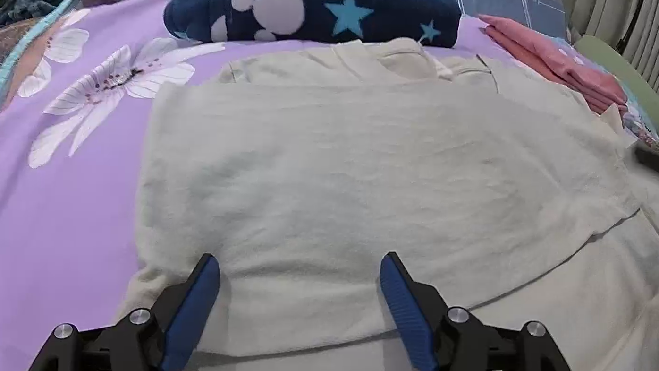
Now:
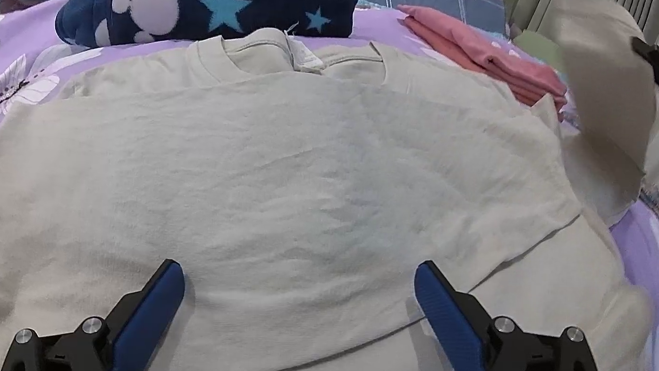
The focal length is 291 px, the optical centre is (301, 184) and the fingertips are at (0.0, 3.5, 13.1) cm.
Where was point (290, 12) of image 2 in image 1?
[407, 23]
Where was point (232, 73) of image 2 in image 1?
[387, 75]
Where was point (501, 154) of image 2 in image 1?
[584, 154]
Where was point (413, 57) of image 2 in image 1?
[510, 69]
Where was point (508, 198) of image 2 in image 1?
[589, 191]
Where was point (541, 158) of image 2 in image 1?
[611, 159]
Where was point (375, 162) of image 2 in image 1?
[508, 156]
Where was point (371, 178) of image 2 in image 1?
[510, 168]
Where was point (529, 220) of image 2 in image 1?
[606, 208]
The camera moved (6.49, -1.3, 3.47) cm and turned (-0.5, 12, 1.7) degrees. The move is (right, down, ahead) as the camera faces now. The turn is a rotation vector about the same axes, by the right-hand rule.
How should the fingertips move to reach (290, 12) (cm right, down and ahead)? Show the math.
In image 1: (407, 23)
Lens distortion: too large to triangulate
Depth ≈ 25.7 cm
Right of the camera ≈ -1.2 cm
Down from the camera ≈ -17.3 cm
From the fingertips = (right, down, depth) − fingertips = (-1.2, -17.3, 25.7) − (0.0, 3.5, 13.1) = (-1.2, -20.8, 12.6) cm
Between the fingers? no
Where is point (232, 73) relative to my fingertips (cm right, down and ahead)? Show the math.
In image 1: (387, 75)
Lens distortion: too large to triangulate
Depth ≈ 17.6 cm
Right of the camera ≈ -4.5 cm
Down from the camera ≈ -7.2 cm
From the fingertips = (right, down, depth) − fingertips = (-4.5, -7.2, 17.6) − (0.0, 3.5, 13.1) = (-4.5, -10.7, 4.5) cm
Between the fingers? no
